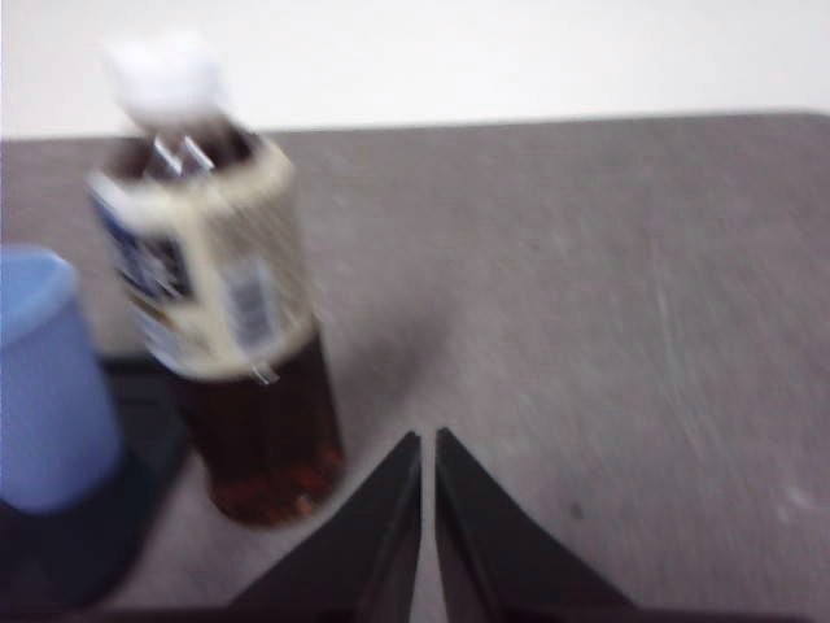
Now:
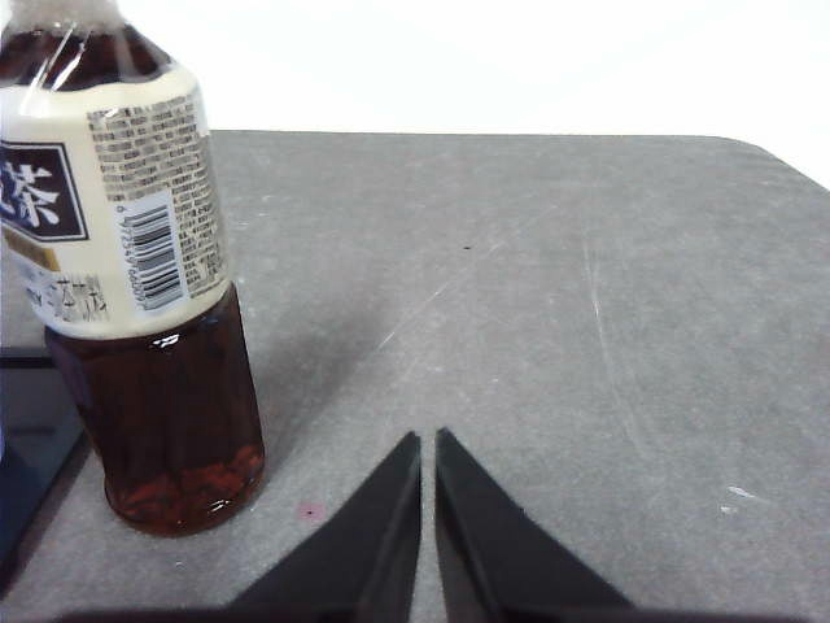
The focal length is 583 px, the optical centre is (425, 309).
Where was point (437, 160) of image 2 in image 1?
[504, 151]
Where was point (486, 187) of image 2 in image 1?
[553, 178]
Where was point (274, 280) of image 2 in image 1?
[351, 286]
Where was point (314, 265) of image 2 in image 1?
[387, 269]
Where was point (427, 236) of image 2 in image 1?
[493, 235]
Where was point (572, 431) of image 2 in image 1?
[631, 435]
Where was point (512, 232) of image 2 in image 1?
[578, 227]
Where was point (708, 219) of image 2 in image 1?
[787, 205]
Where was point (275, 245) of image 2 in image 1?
[351, 250]
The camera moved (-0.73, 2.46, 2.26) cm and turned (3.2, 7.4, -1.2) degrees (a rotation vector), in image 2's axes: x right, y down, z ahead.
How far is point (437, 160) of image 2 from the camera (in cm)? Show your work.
Match in image 1: (504, 151)
Lens distortion: small
Without the rotation = (504, 151) rotated by (-3.2, -7.4, 1.2) degrees = (431, 188)
Disparity in y = 188 - 160 = 28 px
Pixels from centre = 188 - 309 = -121 px
Depth = (focal length × move down - pixels from centre × move ahead) / disparity = (583 × 2.46 - (-121) × 2.26) / 28 = (1434.18 - (-273.46)) / 28 = 1707.64 / 28 = 61.0 cm
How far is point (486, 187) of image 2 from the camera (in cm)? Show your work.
Match in image 1: (553, 178)
Lens distortion: small
Without the rotation = (553, 178) rotated by (-3.2, -7.4, 1.2) degrees = (477, 216)
Disparity in y = 216 - 187 = 29 px
Pixels from centre = 216 - 309 = -93 px
Depth = (focal length × move down - pixels from centre × move ahead) / disparity = (583 × 2.46 - (-93) × 2.26) / 29 = (1434.18 - (-210.18)) / 29 = 1644.36 / 29 = 56.7 cm
